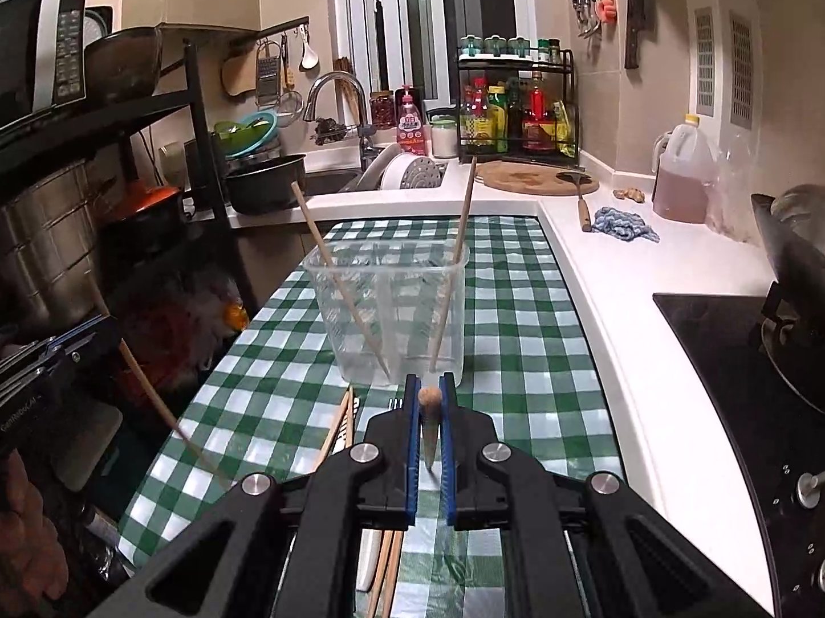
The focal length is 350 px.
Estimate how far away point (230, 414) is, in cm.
34.8
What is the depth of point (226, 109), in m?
1.17
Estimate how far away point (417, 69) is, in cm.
117.2
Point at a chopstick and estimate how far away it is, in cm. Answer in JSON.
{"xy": [322, 247], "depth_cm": 33.1}
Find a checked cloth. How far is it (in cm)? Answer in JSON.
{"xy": [265, 406], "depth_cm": 36.0}
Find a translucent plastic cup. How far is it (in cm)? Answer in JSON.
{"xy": [395, 283], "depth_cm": 31.3}
